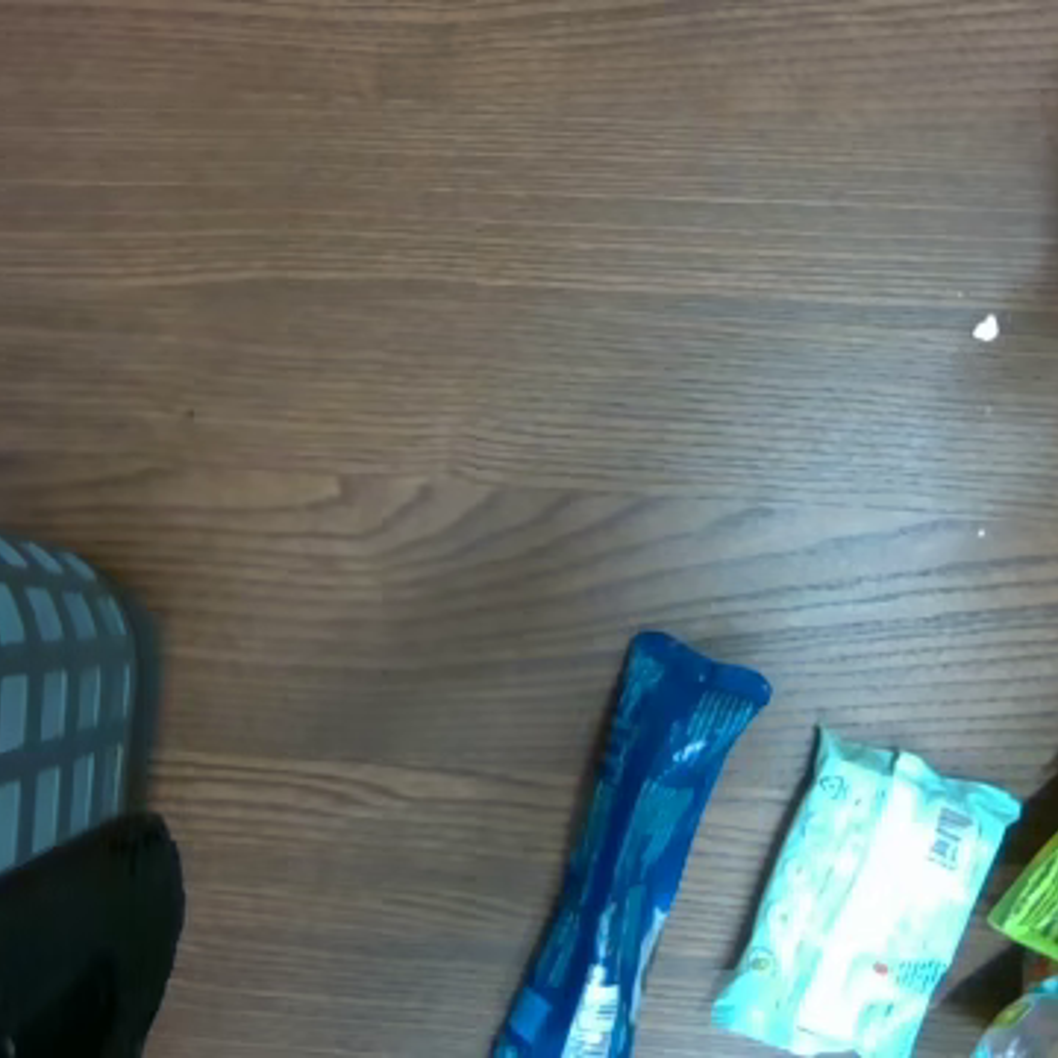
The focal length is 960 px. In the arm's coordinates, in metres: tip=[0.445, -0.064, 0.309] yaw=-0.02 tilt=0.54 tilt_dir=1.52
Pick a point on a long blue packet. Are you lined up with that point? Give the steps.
Long blue packet: pixel (695, 700)
Where the gripper would land: (655, 678)
Error right in the image ≈ 0.015 m
Error up in the image ≈ -0.008 m
Image right, in the arm's axes = (cos(yaw), sin(yaw)) = (cos(-0.02), sin(-0.02)) = (1.000, -0.020)
Image up, in the arm's axes = (-sin(yaw), cos(yaw)) = (0.020, 1.000)
Move = error right * image right + error up * image up = 0.015 * (1.000, -0.020) + (-0.008) * (0.020, 1.000) = (0.015, -0.008) m
Target = tip + move = (0.445, -0.064) + (0.015, -0.008) = (0.460, -0.072) m
Distance to move = sqrt(0.015^2 + (-0.008)^2) = 0.017 m
Lined up (within 0.02 m)? 0.017 < 0.02, so yes
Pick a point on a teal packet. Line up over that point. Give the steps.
Teal packet: pixel (894, 836)
Where the gripper would land: (655, 678)
Error right in the image ≈ 0.093 m
Error up in the image ≈ -0.060 m
Image right, in the arm's axes = (cos(yaw), sin(yaw)) = (cos(-0.02), sin(-0.02)) = (1.000, -0.020)
Image up, in the arm's axes = (-sin(yaw), cos(yaw)) = (0.020, 1.000)
Move = error right * image right + error up * image up = 0.093 * (1.000, -0.020) + (-0.060) * (0.020, 1.000) = (0.092, -0.062) m
Target = tip + move = (0.445, -0.064) + (0.092, -0.062) = (0.537, -0.126) m
Distance to move = sqrt(0.092^2 + (-0.062)^2) = 0.111 m
Lined up to begin with (within 0.02 m)? 0.111 >= 0.02, so no
